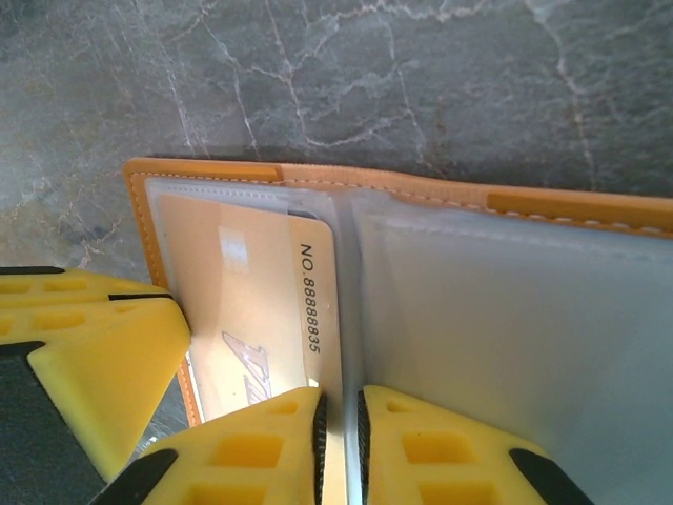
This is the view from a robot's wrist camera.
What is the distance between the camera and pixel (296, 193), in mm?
82 mm

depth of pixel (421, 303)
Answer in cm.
7.5 cm

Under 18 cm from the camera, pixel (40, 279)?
yes

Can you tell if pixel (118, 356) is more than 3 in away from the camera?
yes

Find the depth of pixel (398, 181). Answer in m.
0.071 m

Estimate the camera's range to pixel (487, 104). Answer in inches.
2.4 in

